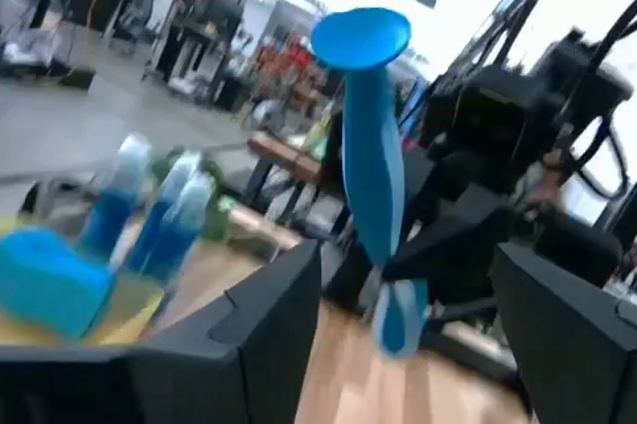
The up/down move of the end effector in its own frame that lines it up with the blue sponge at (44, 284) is 0.168 m down.
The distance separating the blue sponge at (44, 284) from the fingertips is 0.445 m.
